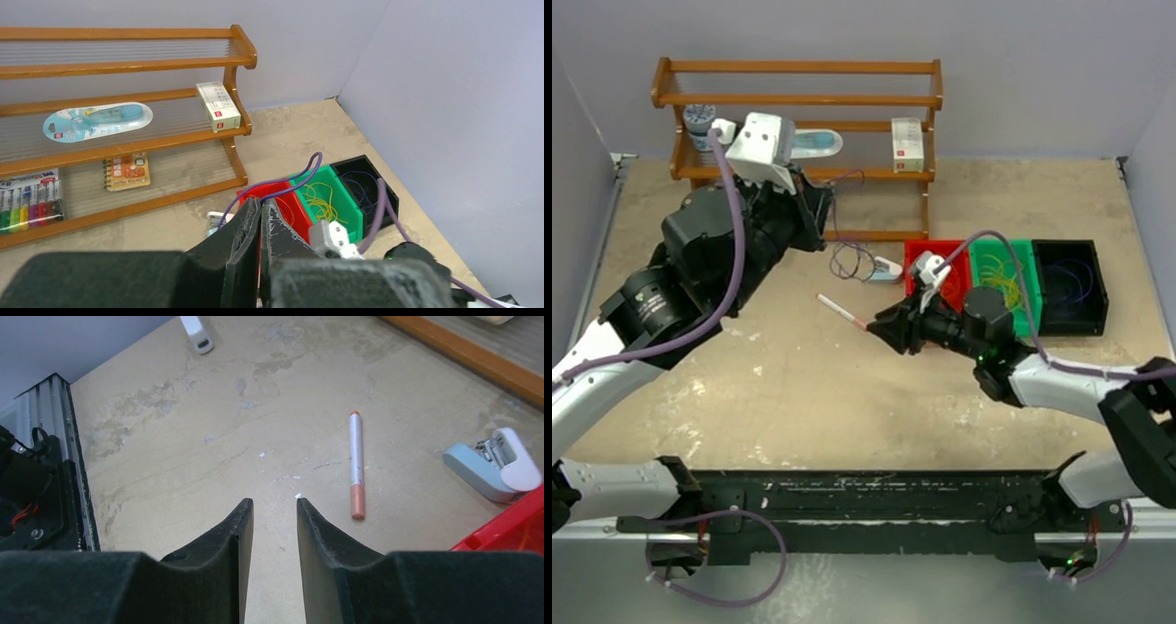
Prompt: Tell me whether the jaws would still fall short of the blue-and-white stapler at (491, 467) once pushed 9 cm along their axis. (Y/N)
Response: N

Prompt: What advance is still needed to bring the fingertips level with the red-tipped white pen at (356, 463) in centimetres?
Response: Roughly 10.3 cm ahead of the tips.

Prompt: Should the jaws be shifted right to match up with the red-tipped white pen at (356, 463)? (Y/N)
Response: Y

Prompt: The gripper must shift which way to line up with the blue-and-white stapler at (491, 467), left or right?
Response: Looks like right.

